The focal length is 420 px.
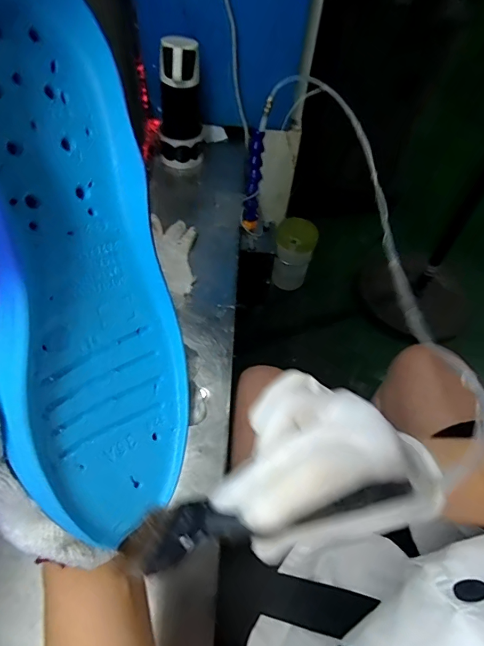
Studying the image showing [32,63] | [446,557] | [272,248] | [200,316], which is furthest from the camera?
[272,248]

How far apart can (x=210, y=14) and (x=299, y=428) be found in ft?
2.50

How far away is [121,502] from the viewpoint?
0.735 ft

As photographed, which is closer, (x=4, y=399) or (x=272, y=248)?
(x=4, y=399)

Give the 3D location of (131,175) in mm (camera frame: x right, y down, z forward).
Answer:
(-52, -70, 202)

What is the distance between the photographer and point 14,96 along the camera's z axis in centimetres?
17.0

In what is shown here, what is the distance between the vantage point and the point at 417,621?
0.730 feet

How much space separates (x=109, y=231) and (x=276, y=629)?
0.32 meters

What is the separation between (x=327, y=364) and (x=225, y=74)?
0.93 metres

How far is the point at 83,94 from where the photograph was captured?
189mm

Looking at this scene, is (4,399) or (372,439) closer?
(4,399)

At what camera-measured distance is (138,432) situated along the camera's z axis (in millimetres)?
233

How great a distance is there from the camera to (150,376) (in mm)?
238

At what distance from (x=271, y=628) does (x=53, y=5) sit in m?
0.41

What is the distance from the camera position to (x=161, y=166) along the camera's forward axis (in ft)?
2.71

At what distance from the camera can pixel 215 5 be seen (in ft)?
2.34

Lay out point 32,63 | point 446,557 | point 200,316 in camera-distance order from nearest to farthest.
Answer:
point 32,63 → point 446,557 → point 200,316

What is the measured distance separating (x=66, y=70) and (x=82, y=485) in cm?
18.9

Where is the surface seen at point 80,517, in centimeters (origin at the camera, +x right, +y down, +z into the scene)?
(-7.7, 9.3, 20.3)

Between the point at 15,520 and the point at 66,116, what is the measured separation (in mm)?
190

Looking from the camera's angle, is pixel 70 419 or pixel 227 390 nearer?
pixel 70 419

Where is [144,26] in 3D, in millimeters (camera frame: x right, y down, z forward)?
(-168, -507, 732)

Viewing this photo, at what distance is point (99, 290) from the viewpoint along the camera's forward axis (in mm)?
212
